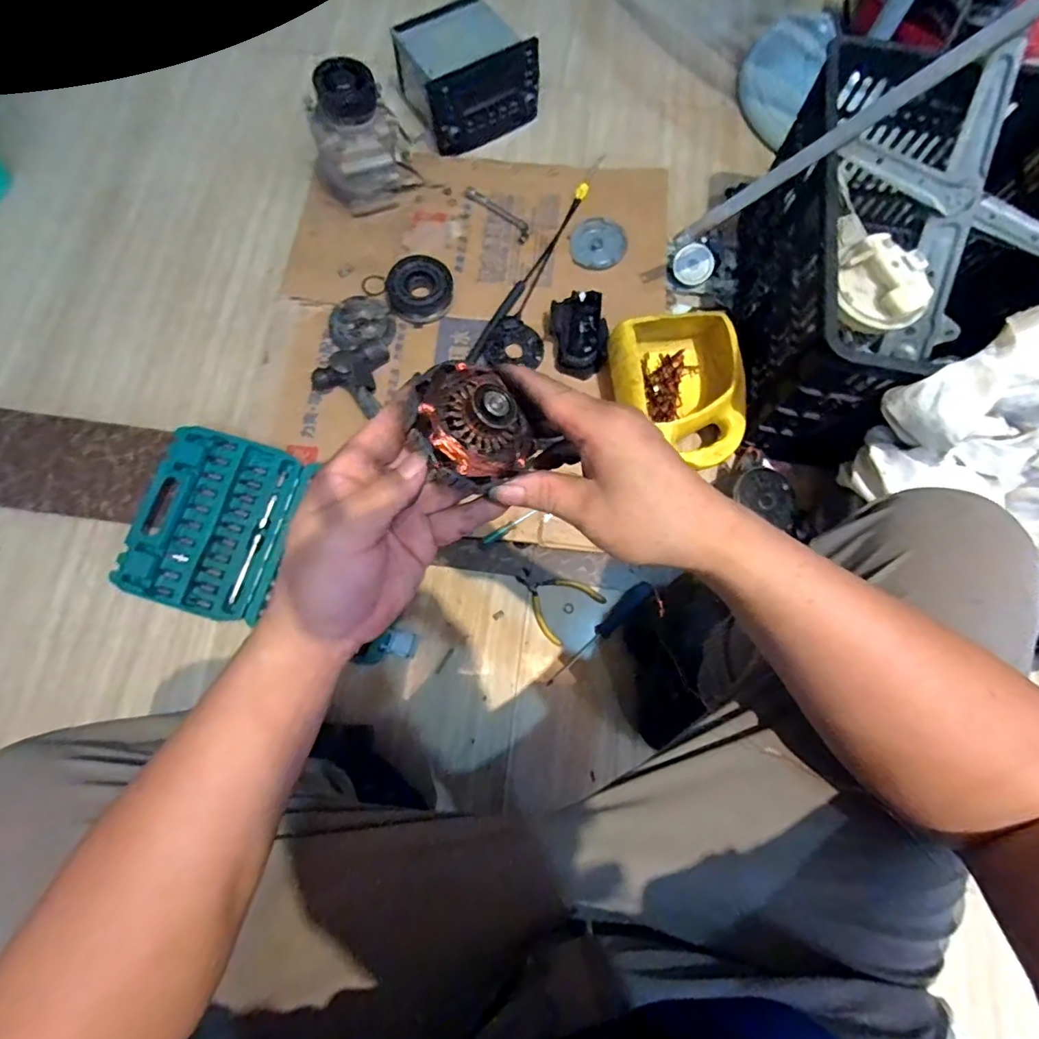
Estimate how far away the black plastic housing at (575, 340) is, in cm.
84.7
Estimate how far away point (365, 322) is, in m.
0.864
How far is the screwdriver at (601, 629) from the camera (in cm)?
76.3
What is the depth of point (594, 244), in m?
0.927
